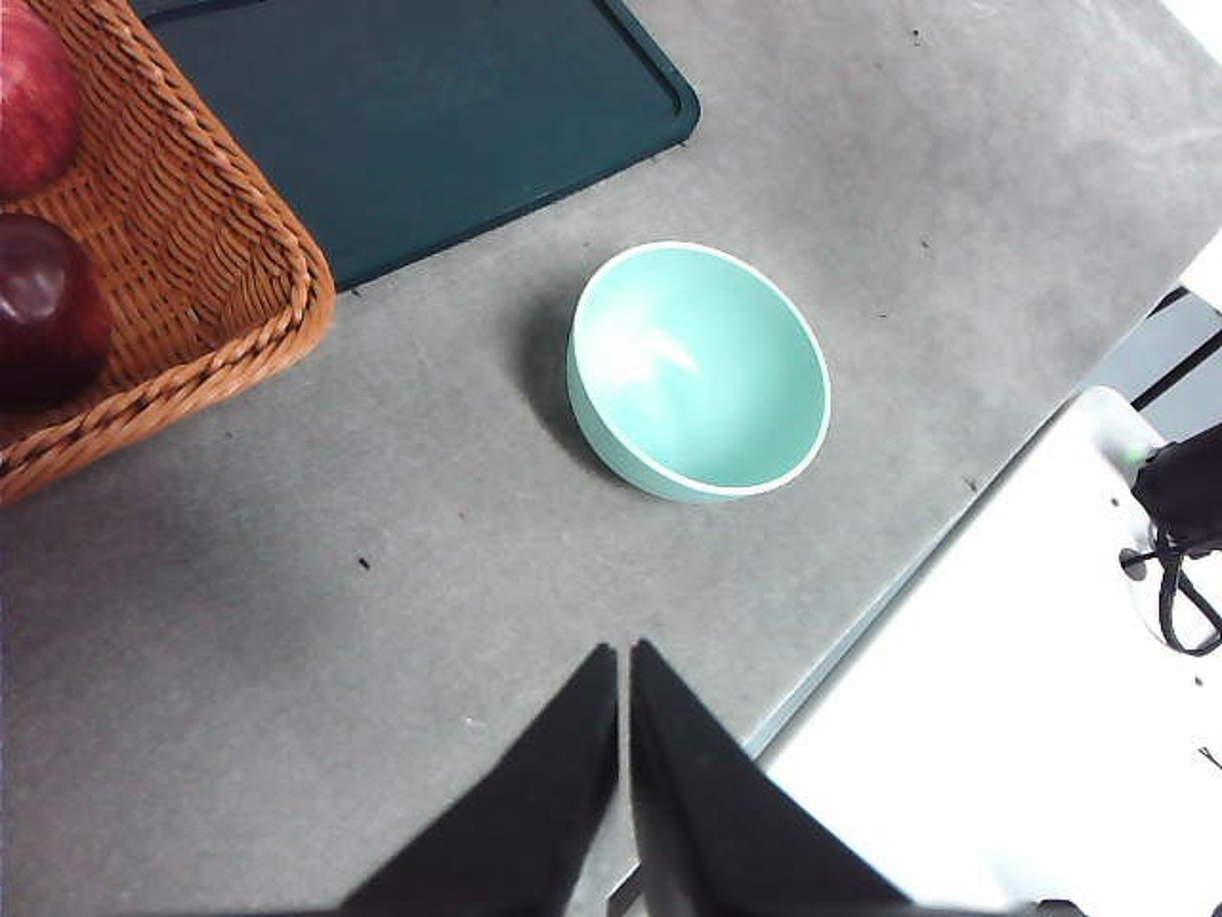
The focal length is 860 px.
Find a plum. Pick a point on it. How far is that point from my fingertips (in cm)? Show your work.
Where the fingertips would meet: pixel (632, 667), depth ~ 12.3 cm
Plum: pixel (48, 308), depth ~ 27.1 cm
Ahead = object depth - fingertip depth = 27.1 - 12.3 = 14.8 cm
Right of the fingertips ~ -18.0 cm
Down from the fingertips ~ -7.7 cm
Total distance = sqrt(ahead**2 + right**2 + down**2) = sqrt(14.8**2 + (-18.0)**2 + (-7.7)**2) = 24.5 cm
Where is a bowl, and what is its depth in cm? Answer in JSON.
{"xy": [697, 373], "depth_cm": 43.2}
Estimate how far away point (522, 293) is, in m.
0.415
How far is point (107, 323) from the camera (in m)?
0.306
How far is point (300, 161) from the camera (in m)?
0.392
